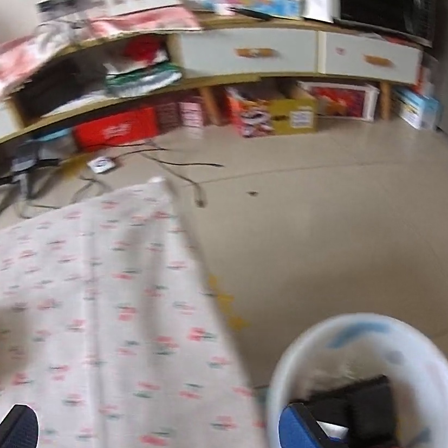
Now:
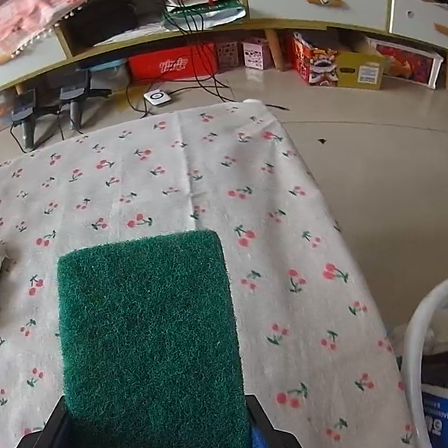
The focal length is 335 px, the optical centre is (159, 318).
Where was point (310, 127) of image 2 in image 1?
[243, 180]
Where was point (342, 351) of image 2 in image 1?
[203, 399]
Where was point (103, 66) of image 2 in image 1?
[52, 136]
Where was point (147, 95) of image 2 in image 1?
[91, 163]
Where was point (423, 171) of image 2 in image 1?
[354, 207]
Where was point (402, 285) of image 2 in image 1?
hidden
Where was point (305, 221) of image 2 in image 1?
[180, 292]
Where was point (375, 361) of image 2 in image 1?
[234, 405]
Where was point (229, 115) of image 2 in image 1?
[131, 198]
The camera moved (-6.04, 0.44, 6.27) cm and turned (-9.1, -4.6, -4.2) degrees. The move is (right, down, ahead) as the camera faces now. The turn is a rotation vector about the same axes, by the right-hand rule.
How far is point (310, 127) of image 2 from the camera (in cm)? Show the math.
In image 1: (243, 180)
Lens distortion: too large to triangulate
Depth by eye: about 68.4 cm
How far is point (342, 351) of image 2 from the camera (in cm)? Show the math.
In image 1: (203, 399)
Lens distortion: too large to triangulate
Depth by eye: about 17.5 cm
